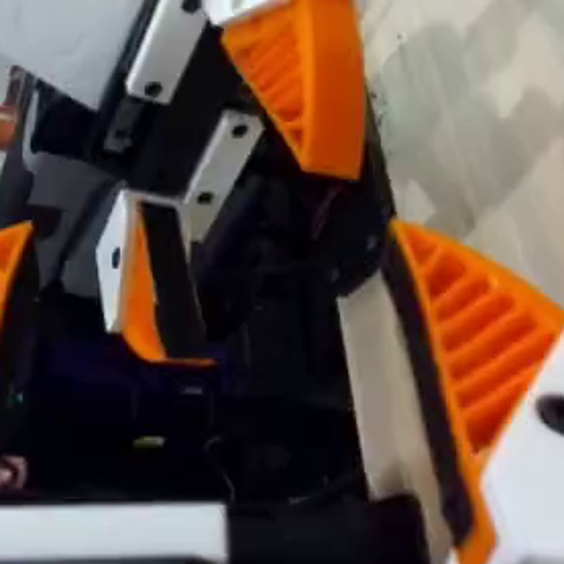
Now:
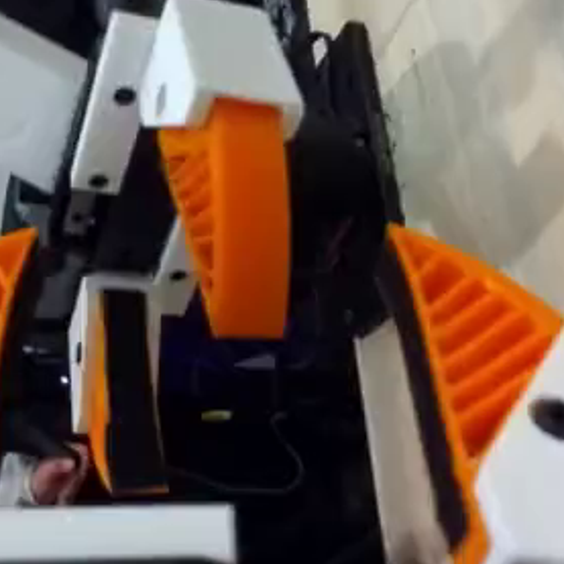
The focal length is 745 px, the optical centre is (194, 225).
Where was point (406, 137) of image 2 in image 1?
[392, 110]
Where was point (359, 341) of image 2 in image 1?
[343, 299]
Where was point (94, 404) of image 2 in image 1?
[134, 298]
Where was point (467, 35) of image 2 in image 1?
[452, 16]
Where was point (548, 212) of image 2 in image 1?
[533, 154]
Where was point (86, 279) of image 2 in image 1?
[124, 192]
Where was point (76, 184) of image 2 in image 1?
[132, 91]
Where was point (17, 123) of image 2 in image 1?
[73, 40]
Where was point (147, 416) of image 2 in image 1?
[191, 308]
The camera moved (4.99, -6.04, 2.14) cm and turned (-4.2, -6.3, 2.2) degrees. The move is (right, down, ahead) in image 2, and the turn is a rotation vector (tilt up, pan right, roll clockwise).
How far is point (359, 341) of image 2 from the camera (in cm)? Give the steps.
In image 1: (343, 299)
Lens distortion: small
Without the rotation = (343, 299) rotated by (4.2, 6.3, -2.2) degrees = (431, 238)
Disparity in y = 238 − 341 = -103 px
Pixels from centre = 238 − 225 = 13 px
Depth = (focal length × move down − pixels from centre × move ahead) / disparity = (745 × (-6.04) − 13 × 2.14) / (-103) = (-4499.8 − 27.82) / (-103) = -4527.62 / (-103) = 44.0 cm
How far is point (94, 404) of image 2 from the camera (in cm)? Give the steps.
In image 1: (134, 298)
Lens distortion: small
Without the rotation = (134, 298) rotated by (4.2, 6.3, -2.2) degrees = (218, 244)
Disparity in y = 244 − 404 = -160 px
Pixels from centre = 244 − 225 = 19 px
Depth = (focal length × move down − pixels from centre × move ahead) / disparity = (745 × (-6.04) − 19 × 2.14) / (-160) = (-4499.8 − 40.66) / (-160) = -4540.46 / (-160) = 28.4 cm
